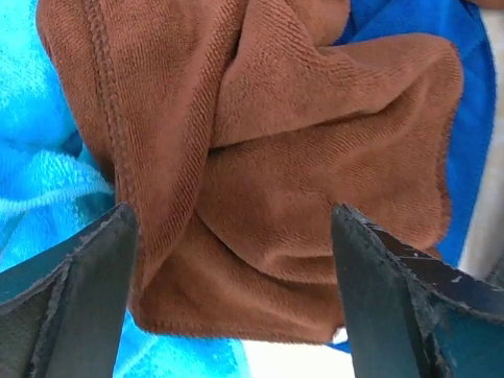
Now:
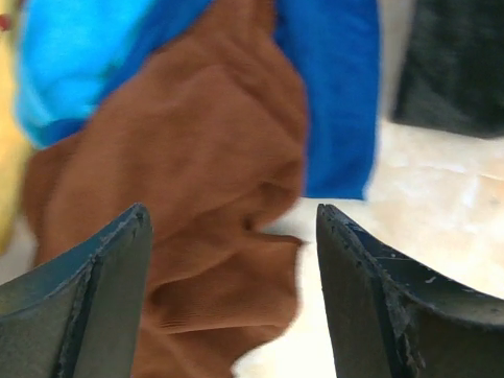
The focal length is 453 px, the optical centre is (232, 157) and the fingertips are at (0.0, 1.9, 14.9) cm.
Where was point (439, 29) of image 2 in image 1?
out of view
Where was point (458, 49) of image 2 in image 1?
out of view
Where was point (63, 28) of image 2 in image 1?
[1, 58]
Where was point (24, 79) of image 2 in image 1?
out of view
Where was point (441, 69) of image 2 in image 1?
out of view
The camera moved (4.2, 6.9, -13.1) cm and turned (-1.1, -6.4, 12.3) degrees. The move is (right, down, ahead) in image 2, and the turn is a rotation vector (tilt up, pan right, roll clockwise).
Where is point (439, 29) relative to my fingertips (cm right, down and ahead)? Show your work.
In image 1: out of view, so can't triangulate
Depth ≈ 30.4 cm
Right of the camera ≈ 14.0 cm
Down from the camera ≈ -8.7 cm
From the fingertips = (right, down, depth) - fingertips = (14.0, -8.7, 30.4) - (0.0, 1.9, 14.9) = (14.0, -10.6, 15.5) cm
Would closing now pinch that exact spot? no
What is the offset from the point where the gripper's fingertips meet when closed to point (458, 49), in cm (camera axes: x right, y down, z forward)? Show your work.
In image 1: out of view, so can't triangulate
Depth ≈ 29.9 cm
Right of the camera ≈ 15.1 cm
Down from the camera ≈ -7.2 cm
From the fingertips = (right, down, depth) - fingertips = (15.1, -7.2, 29.9) - (0.0, 1.9, 14.9) = (15.1, -9.1, 15.0) cm
Would closing now pinch that exact spot? no
